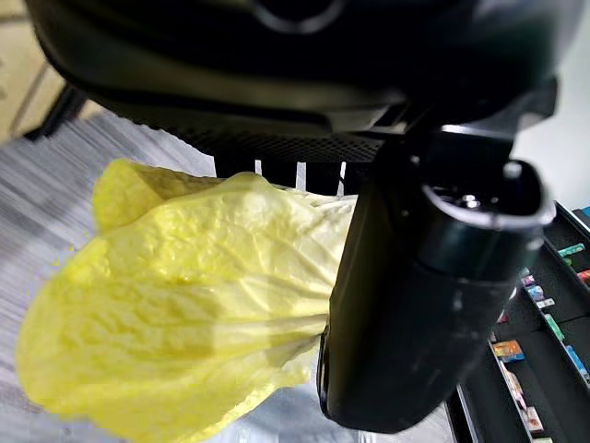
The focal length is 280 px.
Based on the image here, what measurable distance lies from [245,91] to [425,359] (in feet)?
0.22

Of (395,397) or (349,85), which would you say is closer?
(349,85)

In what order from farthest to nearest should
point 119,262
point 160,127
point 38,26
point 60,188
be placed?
point 60,188
point 119,262
point 160,127
point 38,26

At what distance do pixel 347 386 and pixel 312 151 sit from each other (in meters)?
0.07

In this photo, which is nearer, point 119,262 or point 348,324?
point 348,324

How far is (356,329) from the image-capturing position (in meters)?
0.07

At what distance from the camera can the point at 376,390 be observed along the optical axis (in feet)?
0.25

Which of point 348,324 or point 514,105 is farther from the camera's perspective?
point 348,324

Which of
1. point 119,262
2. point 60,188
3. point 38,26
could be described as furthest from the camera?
point 60,188

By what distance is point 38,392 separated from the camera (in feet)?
0.34

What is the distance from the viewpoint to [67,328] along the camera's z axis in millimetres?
99

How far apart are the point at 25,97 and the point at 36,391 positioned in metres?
0.76

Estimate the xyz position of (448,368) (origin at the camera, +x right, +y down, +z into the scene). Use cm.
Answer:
(3.2, 3.1, 6.5)

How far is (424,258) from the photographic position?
5.1cm

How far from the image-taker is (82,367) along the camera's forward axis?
100mm

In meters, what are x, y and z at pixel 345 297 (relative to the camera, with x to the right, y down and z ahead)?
(0.009, 0.016, 0.070)

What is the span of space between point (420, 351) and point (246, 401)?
76mm

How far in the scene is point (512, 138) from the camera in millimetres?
50

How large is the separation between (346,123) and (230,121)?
0.02 m

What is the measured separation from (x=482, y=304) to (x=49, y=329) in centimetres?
13.8

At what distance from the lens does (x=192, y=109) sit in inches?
2.02

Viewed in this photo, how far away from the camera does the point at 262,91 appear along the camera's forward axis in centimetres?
4.6

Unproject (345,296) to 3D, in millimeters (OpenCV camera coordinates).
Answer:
(9, 16, 70)
